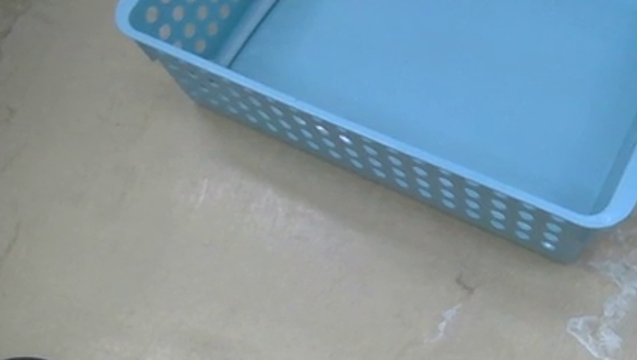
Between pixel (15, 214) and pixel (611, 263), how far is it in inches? Best guess: 14.7 in.
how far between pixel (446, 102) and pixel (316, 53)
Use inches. Close to 3.7 in.
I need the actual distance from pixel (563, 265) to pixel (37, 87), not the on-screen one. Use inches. That's roughly 14.8 in.
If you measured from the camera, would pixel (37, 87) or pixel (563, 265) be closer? Pixel (563, 265), I think.
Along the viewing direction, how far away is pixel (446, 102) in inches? Maybe 16.5 in.
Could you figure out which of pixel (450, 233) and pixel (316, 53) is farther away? Pixel (316, 53) sits farther back.
